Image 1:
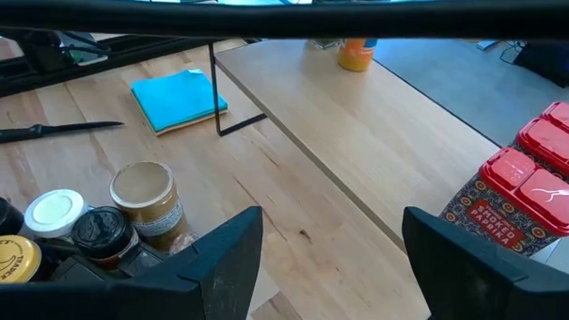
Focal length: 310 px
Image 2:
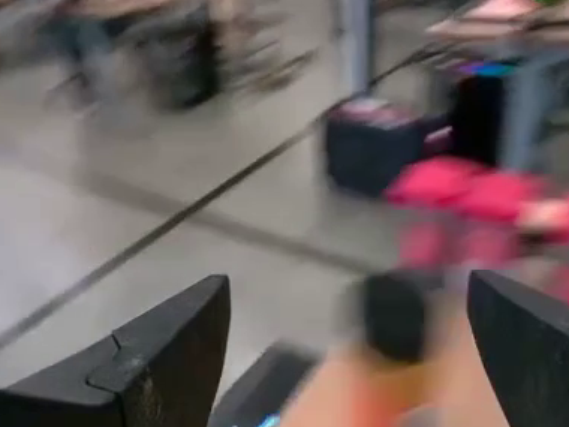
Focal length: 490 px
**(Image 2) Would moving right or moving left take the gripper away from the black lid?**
left

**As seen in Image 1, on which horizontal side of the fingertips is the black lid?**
left

